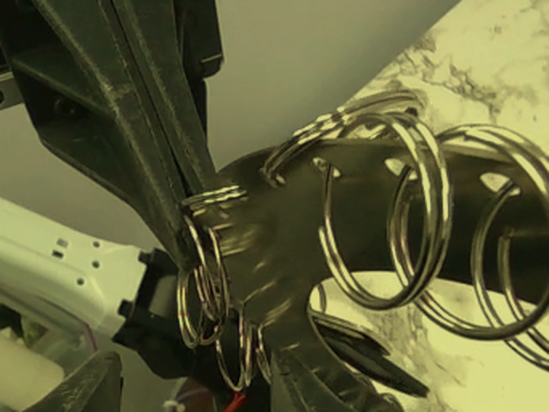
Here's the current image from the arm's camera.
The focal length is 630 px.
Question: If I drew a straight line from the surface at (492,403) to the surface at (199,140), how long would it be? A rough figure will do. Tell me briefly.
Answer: Looks like 0.34 m.

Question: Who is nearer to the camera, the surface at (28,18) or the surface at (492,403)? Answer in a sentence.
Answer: It looks like the surface at (28,18) is nearer.

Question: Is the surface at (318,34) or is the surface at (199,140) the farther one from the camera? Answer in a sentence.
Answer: That would be the surface at (318,34).

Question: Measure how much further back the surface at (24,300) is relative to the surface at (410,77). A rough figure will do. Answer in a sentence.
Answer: My estimate is 0.11 m.

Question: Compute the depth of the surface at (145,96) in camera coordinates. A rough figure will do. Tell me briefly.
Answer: Close to 0.13 m.

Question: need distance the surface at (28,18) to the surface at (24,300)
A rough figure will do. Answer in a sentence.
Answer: I'd say 0.70 m.

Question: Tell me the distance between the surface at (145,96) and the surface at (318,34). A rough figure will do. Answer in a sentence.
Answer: The distance is about 0.62 m.

